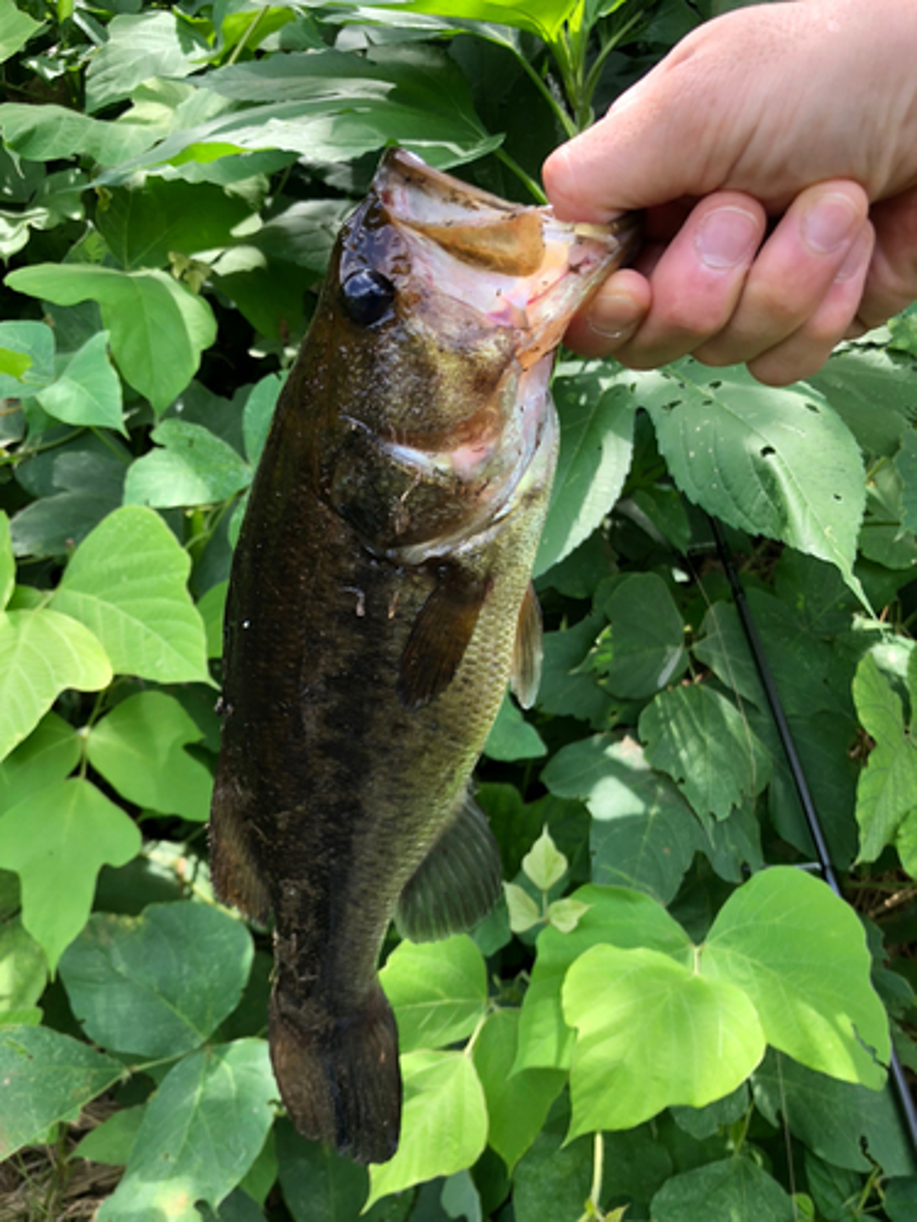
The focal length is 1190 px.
depth from camera for the broad green leaf at (761,458)
roughly 37.0 cm

For my lab report, what is the width of the shaded leaf at (157,976)?
roughly 6.7 cm

please estimate depth for the shaded leaf at (157,976)
roughly 43.0 cm

Could you work out the distance between the broad green leaf at (761,458) and the shaded leaf at (157,976)?
roughly 27.8 cm

